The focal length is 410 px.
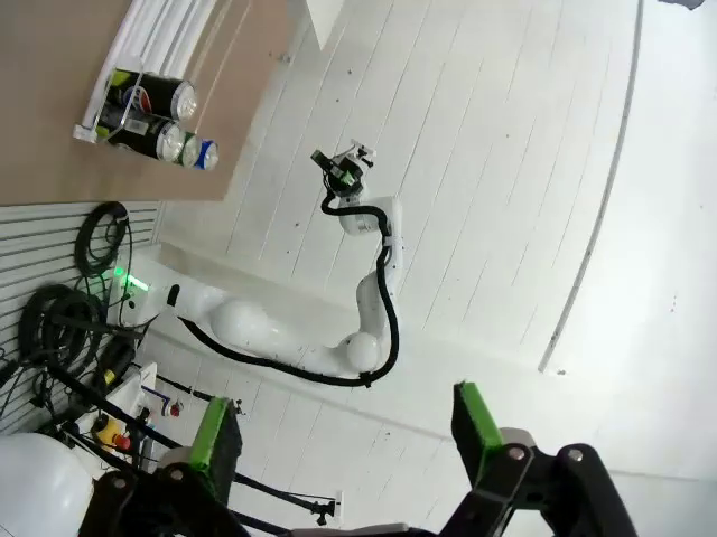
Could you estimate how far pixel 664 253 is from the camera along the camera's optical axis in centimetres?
206.2

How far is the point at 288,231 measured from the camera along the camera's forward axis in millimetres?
2135

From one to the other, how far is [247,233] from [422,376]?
126.0 cm

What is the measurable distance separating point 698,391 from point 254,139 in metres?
3.48

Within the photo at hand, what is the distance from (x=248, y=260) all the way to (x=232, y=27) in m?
1.53

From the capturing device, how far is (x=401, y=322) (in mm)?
2195

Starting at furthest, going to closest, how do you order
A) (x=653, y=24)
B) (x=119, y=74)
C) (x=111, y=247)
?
(x=653, y=24) > (x=111, y=247) > (x=119, y=74)

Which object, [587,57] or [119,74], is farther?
[587,57]

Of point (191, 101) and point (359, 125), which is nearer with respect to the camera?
point (191, 101)

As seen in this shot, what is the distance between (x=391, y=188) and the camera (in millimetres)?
2102

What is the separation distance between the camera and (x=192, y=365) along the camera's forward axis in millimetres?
2253

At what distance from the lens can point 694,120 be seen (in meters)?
1.93

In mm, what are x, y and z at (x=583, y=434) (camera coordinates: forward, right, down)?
(2234, 1474, 1059)

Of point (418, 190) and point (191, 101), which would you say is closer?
point (191, 101)

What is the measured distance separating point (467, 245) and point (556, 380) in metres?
1.01

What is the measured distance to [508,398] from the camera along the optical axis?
2.23m

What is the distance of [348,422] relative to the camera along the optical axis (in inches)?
89.54

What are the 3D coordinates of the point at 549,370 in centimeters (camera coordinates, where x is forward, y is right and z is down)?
(219.8, 114.2, 58.3)

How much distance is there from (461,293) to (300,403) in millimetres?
1103

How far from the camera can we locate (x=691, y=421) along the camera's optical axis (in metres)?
2.19

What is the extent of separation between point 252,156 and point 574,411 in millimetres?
2457

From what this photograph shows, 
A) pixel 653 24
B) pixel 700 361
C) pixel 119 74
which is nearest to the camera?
pixel 119 74

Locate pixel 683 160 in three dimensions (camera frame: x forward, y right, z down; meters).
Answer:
(1.971, 2.136, -0.740)
